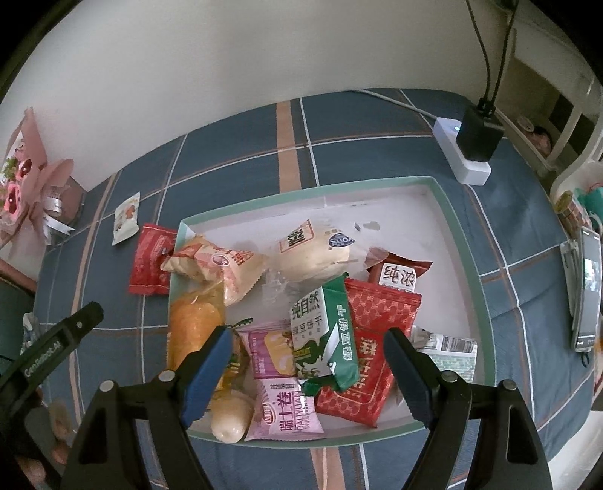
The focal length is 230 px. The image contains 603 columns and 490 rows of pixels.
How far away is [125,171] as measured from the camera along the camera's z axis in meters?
0.378

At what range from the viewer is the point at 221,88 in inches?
12.17

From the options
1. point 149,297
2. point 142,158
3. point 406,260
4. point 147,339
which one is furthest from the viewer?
point 142,158

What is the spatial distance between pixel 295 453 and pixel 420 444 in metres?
0.115

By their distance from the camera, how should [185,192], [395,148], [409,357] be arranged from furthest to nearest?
[185,192] > [395,148] > [409,357]

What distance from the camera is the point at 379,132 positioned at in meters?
0.285

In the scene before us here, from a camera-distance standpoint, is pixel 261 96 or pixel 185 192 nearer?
pixel 185 192

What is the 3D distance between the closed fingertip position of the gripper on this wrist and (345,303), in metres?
0.043

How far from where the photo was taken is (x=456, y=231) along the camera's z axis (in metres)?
0.190

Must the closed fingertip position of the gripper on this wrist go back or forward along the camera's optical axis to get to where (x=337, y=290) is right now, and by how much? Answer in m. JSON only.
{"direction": "forward", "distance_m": 0.033}

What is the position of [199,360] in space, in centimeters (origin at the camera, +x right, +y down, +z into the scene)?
(-4.1, 3.6, 7.7)

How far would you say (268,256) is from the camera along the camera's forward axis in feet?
0.729

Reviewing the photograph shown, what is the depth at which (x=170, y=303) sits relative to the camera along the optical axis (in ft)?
0.658

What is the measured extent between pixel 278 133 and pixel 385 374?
343mm

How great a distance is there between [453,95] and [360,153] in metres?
0.337

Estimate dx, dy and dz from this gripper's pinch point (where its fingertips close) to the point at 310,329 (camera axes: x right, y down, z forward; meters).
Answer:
(0.002, 0.007, 0.025)

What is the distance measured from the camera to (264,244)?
23.9cm

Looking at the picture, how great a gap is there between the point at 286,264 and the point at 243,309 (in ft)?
0.249

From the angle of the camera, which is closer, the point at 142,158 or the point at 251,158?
the point at 251,158

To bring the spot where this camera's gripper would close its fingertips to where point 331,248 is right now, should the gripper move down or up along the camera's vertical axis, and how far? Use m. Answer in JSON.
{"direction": "up", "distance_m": 0.048}

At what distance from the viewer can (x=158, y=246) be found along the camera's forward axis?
0.229 m

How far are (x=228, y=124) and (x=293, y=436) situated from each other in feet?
1.529

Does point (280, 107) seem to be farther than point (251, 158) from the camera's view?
Yes

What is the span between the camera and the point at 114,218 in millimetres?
320

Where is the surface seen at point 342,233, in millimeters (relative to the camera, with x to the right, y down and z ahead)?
(27, -24, 168)

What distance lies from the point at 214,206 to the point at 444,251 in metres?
0.276

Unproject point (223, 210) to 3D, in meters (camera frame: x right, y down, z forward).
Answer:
(-0.089, -0.060, 0.234)
